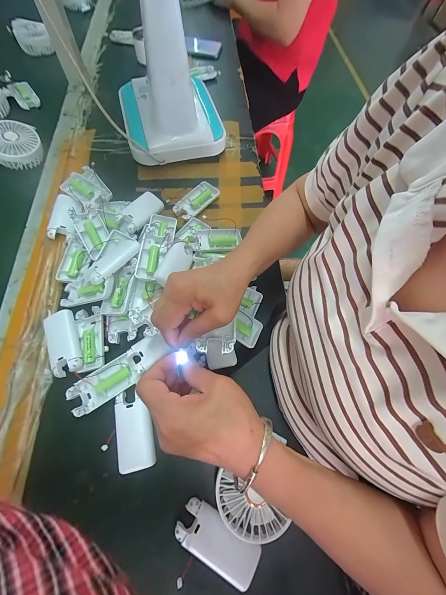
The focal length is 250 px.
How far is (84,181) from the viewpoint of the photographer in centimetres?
47.2

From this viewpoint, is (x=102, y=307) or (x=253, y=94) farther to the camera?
(x=253, y=94)

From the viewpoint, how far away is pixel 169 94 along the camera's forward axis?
522 mm

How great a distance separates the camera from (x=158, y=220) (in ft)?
1.414

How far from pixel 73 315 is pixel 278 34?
1.086 metres

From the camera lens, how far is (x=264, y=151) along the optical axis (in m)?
1.662

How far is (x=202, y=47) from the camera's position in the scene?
2.249 feet

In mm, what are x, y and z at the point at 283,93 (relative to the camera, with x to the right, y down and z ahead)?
(257, -861, 1048)

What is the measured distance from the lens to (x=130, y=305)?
37.1 cm

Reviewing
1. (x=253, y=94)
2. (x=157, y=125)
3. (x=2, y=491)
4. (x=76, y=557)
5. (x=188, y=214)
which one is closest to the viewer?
(x=76, y=557)

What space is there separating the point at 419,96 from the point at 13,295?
0.524m

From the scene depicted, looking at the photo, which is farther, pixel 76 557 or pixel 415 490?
pixel 415 490

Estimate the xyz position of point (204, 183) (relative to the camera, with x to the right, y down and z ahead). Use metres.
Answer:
(-0.037, -0.228, 0.495)

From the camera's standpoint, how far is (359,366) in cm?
19.0

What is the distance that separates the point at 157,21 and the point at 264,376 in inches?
21.80

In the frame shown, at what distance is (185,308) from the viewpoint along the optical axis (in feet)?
0.759

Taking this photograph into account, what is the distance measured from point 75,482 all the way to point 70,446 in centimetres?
4.2

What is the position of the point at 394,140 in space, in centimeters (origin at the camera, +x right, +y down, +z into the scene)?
(13.6, -12.5, 19.8)

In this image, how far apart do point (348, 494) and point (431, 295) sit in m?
0.172

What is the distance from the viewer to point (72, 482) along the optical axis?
0.304 meters

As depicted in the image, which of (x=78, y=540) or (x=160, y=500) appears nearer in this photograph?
(x=78, y=540)

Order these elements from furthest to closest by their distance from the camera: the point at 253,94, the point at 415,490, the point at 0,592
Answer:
the point at 253,94 → the point at 415,490 → the point at 0,592

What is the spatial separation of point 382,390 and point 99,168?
59.8 cm
